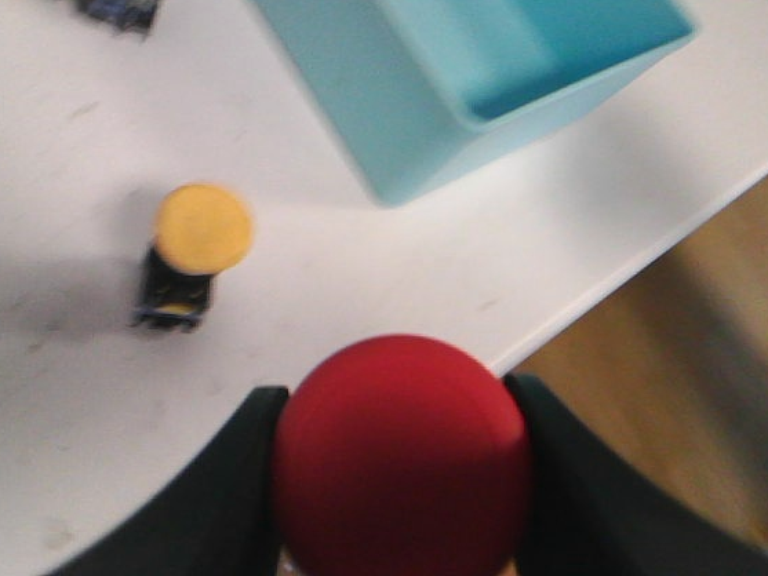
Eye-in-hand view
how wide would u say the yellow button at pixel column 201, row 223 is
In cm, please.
3.7 cm
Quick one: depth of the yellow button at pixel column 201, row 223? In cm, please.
27.4 cm
